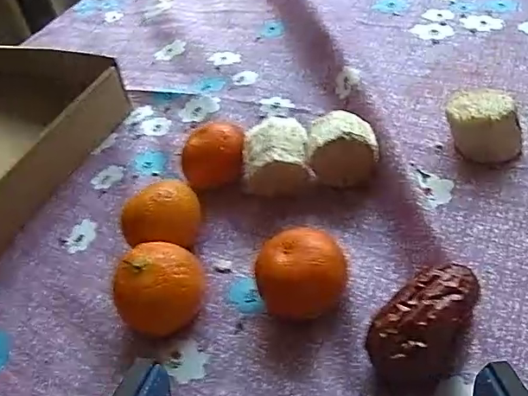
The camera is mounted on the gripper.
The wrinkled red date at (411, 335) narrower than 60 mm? yes
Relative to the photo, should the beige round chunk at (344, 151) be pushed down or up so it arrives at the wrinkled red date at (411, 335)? down
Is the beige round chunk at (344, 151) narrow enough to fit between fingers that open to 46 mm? yes
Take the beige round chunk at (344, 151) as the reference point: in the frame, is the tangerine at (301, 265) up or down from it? down
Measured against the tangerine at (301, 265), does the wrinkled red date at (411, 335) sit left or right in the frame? right
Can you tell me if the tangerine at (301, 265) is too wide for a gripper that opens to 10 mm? yes
